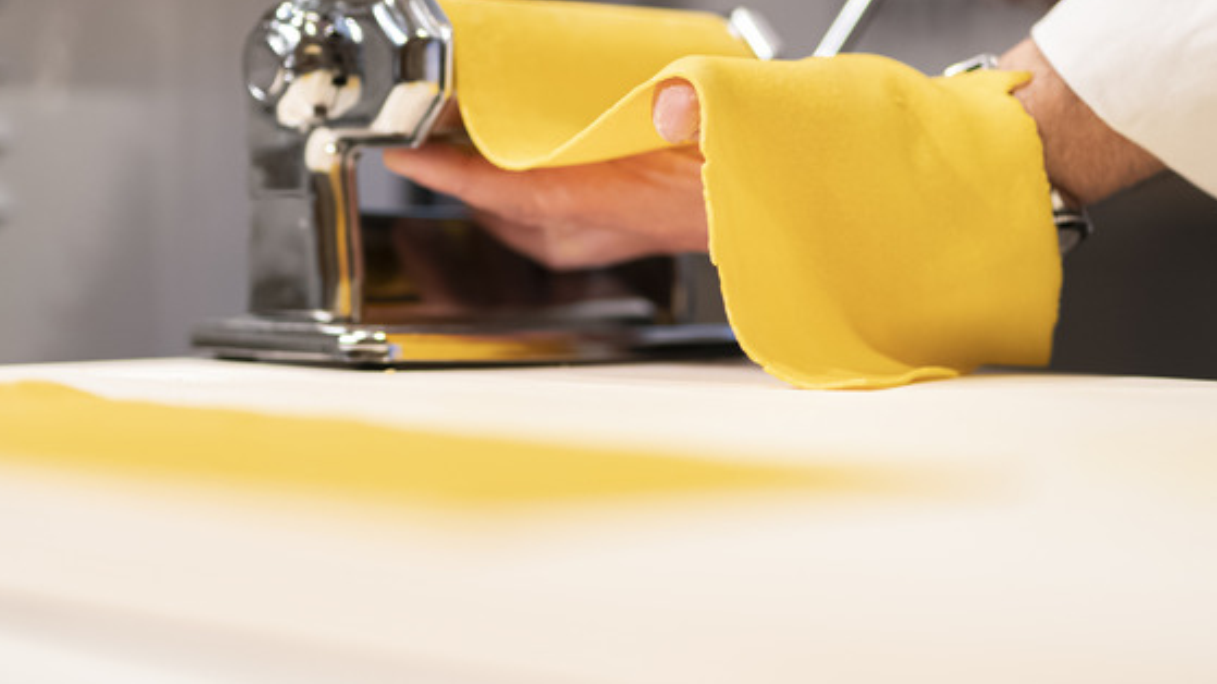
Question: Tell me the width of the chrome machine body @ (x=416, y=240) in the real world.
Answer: 8.5 inches.

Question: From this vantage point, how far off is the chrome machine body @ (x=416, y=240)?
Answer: 38.0 inches.

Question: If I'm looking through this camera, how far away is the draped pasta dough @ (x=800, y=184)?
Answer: 32.0 inches.

